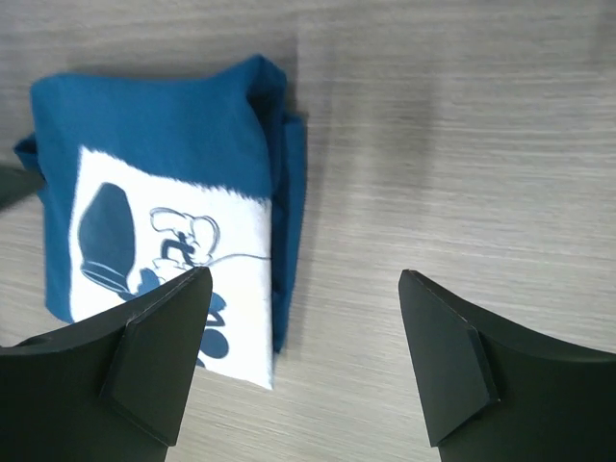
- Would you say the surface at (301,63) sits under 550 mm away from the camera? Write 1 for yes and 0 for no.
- 1
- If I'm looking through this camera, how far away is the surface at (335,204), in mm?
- 246 mm
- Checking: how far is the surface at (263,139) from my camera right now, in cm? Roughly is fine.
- 20 cm
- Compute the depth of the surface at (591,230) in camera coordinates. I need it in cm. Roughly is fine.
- 20 cm
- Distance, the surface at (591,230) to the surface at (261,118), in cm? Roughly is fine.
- 19 cm
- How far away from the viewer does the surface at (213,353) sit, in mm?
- 274 mm
